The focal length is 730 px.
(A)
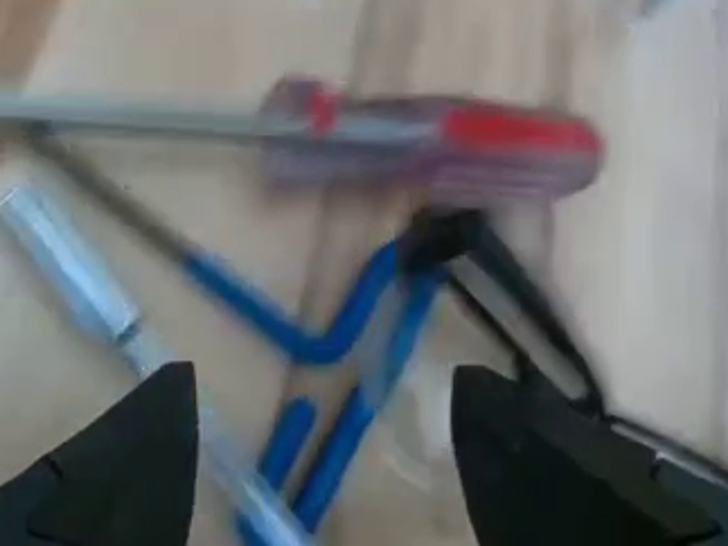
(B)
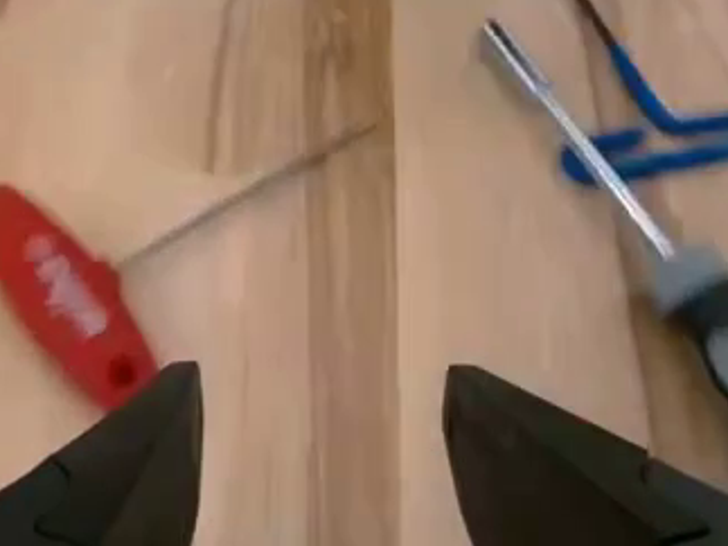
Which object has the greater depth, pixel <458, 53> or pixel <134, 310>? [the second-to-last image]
pixel <458, 53>
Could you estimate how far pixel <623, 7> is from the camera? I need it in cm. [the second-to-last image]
24
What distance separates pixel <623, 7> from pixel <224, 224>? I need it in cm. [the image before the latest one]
16
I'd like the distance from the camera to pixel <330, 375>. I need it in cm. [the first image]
16
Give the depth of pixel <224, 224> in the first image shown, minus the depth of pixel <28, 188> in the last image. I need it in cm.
-5
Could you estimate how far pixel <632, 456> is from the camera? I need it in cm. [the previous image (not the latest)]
8
